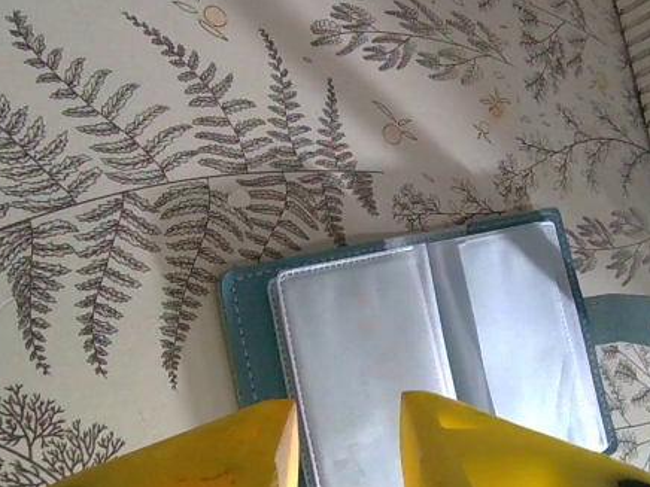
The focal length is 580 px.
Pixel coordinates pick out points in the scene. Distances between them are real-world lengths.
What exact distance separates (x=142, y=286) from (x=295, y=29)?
0.331 ft

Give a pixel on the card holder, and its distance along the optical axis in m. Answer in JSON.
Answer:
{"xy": [453, 329], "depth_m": 0.195}

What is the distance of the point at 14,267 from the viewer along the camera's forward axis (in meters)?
0.135

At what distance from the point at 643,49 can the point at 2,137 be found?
0.317 m

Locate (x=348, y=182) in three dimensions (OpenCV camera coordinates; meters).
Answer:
(0.008, -0.021, 0.193)

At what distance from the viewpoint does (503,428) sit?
7.8cm

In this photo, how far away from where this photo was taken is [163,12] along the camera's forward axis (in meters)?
0.167

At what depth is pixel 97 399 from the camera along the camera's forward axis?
0.140m

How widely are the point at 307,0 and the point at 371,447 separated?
5.78 inches

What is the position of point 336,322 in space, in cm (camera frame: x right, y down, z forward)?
(0.3, 2.2, 16.8)

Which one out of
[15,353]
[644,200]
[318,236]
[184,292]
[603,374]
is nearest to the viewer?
[15,353]

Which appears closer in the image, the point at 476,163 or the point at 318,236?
the point at 318,236

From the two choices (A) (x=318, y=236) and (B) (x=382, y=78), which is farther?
(B) (x=382, y=78)

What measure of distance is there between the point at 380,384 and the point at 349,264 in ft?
0.120

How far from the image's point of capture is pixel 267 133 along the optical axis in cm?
17.9

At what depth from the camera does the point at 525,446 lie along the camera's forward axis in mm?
73

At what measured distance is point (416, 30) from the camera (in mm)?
226

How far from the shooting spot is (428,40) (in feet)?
0.750
